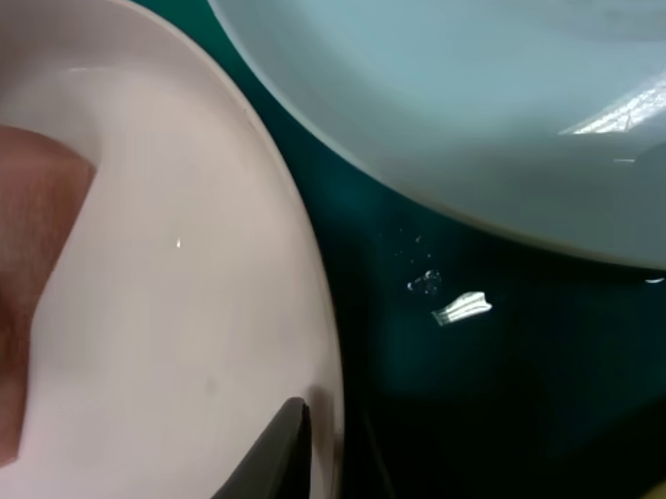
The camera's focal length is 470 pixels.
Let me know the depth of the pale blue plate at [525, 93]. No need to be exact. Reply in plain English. Approximately 89 mm.
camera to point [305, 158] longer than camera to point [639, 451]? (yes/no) yes
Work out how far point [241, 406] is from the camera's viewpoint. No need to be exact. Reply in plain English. 108 mm from the camera.
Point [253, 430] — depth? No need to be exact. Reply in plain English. Estimated at 106 mm.
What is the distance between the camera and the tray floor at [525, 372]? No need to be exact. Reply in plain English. I'd say 91 mm.
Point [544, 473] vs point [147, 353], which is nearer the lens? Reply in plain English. Point [544, 473] is closer.
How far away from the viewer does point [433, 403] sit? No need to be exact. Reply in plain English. Roughly 96 mm.
